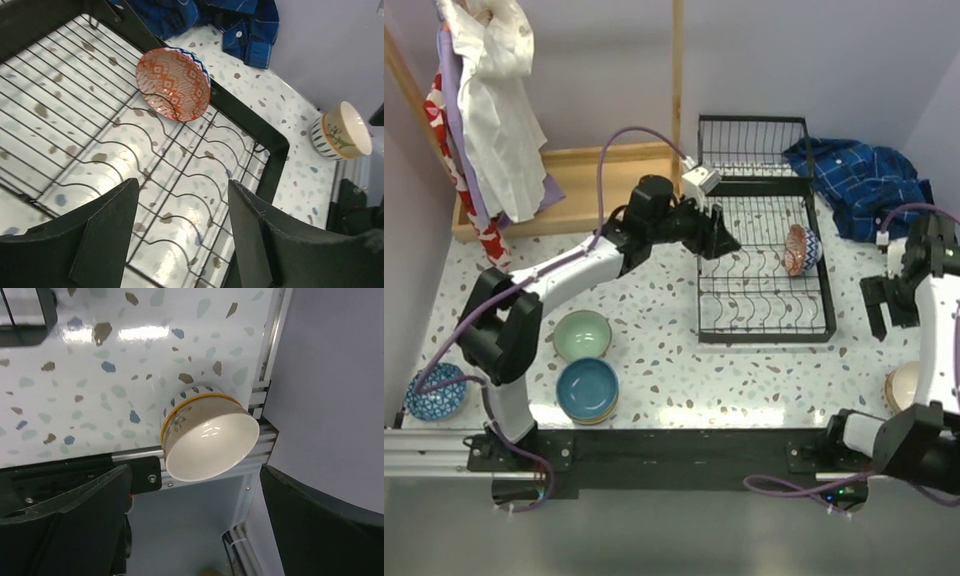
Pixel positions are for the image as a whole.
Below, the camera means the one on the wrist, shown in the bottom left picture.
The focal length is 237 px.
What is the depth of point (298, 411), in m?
0.34
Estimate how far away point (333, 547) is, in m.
0.07
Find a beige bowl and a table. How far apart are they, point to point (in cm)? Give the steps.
Beige bowl: at (207, 435), depth ≈ 31.0 cm
Table: at (90, 378), depth ≈ 26.5 cm
Offset across the image ≈ 14.9 cm
Depth offset = 31.0 - 26.5 = 4.5 cm
Distance = √(offset across the image² + depth offset²) = √(14.9² + 4.5²) = 15.6 cm
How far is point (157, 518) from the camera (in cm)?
45.9
